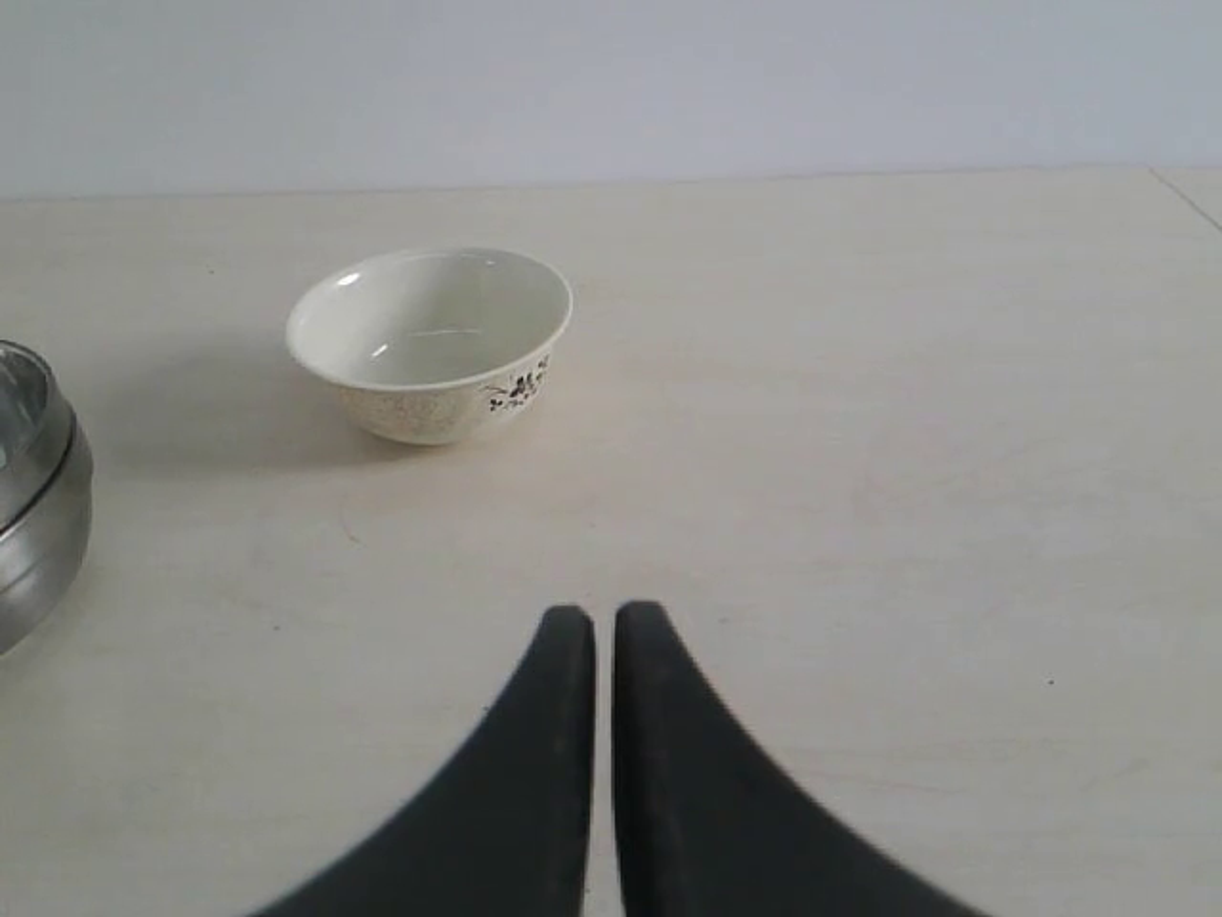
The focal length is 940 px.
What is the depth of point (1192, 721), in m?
0.304
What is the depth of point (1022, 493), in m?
0.394
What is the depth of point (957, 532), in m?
0.376
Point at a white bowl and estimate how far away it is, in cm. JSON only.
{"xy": [430, 342], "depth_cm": 47.2}
